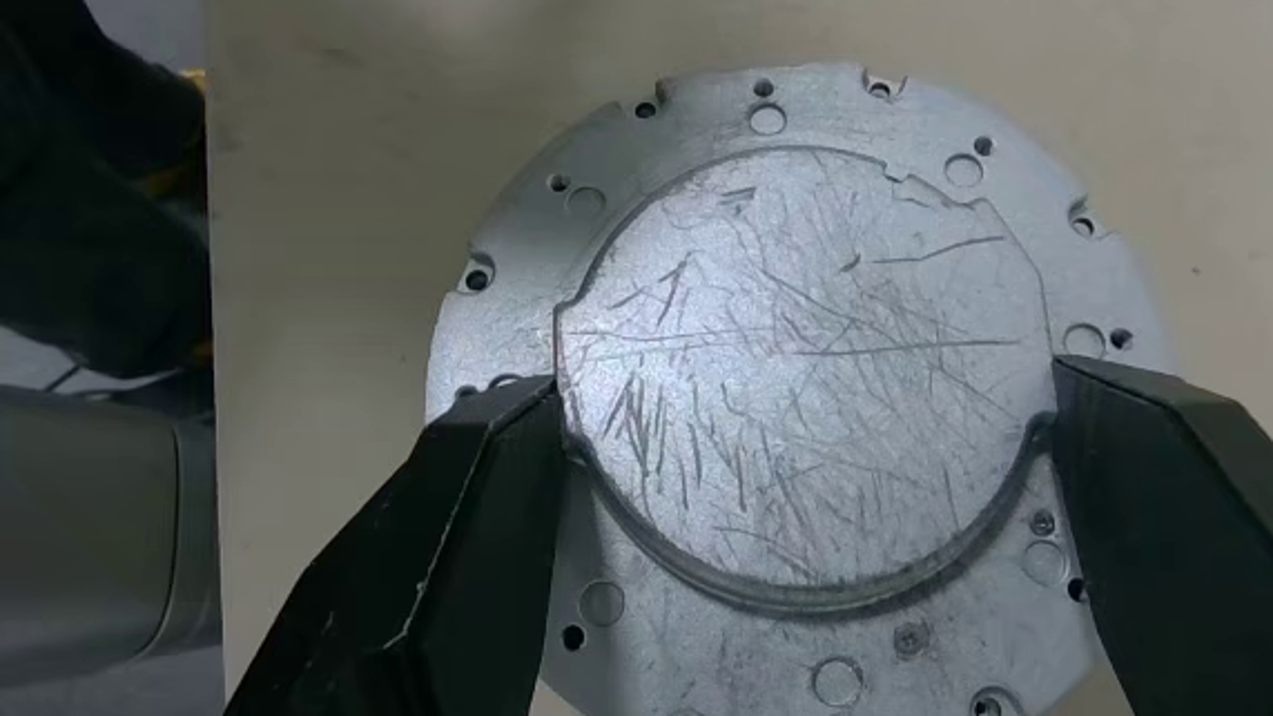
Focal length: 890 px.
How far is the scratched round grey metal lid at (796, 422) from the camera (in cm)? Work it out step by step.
True size ~ 7.4 cm
Opposite edges: (433, 331), (1062, 489)
Size in pixels = sqrt((1062 - 433)**2 + (489 - 331)**2) = 649 px
Depth = focal length * true size / size in pixels = 890 * 7.4 / 649 = 10.1 cm
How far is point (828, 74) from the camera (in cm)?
11.7
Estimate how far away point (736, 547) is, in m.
0.090
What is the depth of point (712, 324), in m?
0.100
